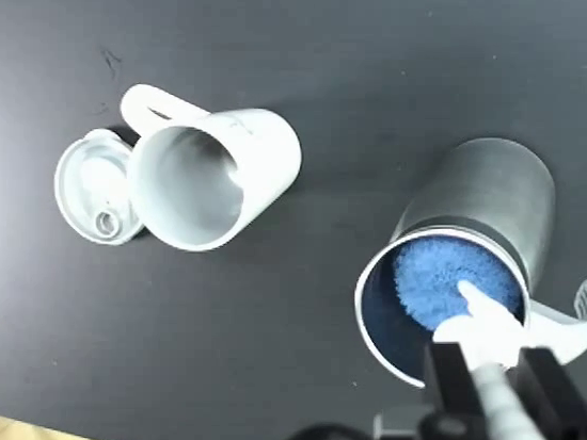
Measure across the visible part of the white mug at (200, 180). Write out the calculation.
Actual size ≈ 9.0 cm
Endpoints: (186, 249), (214, 113)
Apparent size = √((214 − 186)² + (249 − 113)²) = 139 px
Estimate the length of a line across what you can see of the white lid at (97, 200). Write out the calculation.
Actual size ≈ 9.1 cm
Endpoints: (87, 134), (104, 244)
Apparent size = √((104 − 87)² + (244 − 134)²) = 111 px
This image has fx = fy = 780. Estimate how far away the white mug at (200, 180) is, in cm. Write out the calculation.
Distance from the camera = focal length × actual size ÷ apparent size = 780 × 9.0 ÷ 139 = 50.5 cm
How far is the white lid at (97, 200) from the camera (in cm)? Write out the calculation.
Distance from the camera = focal length × actual size ÷ apparent size = 780 × 9.1 ÷ 111 = 63.9 cm
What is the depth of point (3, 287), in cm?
72.7
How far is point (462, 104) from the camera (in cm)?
56.0
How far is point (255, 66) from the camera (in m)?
0.589
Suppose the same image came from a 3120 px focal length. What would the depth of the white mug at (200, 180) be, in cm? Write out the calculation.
Distance from the camera = focal length × actual size ÷ apparent size = 3120 × 9.0 ÷ 139 = 202.0 cm
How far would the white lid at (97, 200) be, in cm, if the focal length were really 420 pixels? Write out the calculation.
Distance from the camera = focal length × actual size ÷ apparent size = 420 × 9.1 ÷ 111 = 34.4 cm
